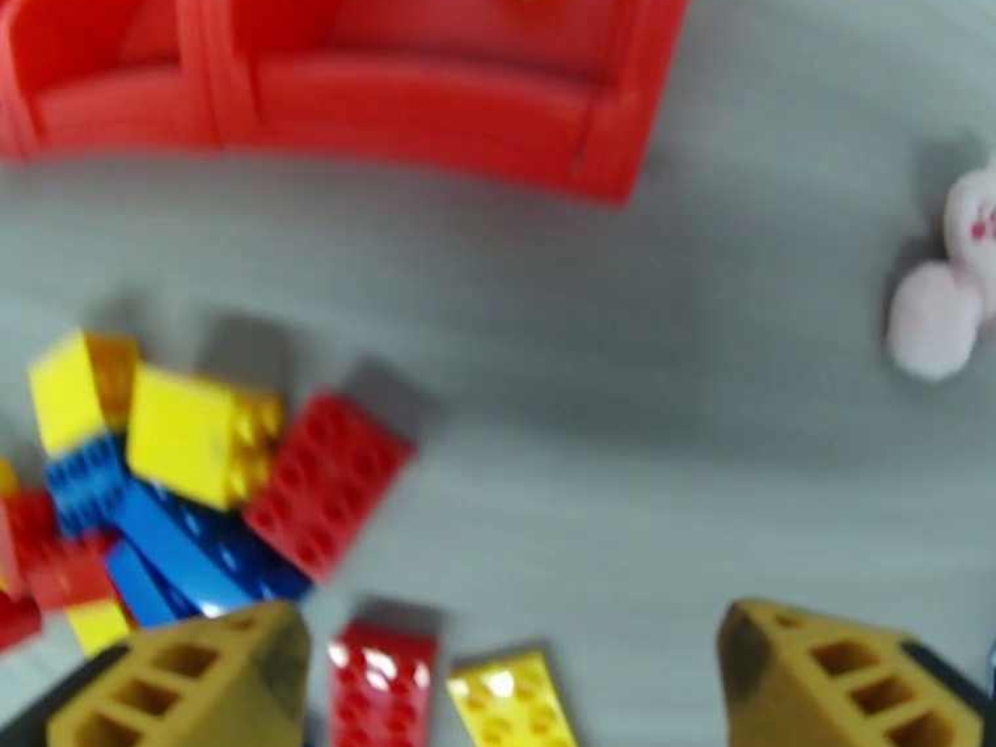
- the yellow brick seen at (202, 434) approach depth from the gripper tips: 5.2 centimetres
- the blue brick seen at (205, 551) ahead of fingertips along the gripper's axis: 3.6 centimetres
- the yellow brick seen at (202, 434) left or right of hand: left
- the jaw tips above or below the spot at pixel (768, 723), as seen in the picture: above
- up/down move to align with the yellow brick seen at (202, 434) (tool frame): 0.7 centimetres up
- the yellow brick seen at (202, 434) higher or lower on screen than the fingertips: higher
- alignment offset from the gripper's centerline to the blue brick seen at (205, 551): 9.4 centimetres left, then 2.4 centimetres down
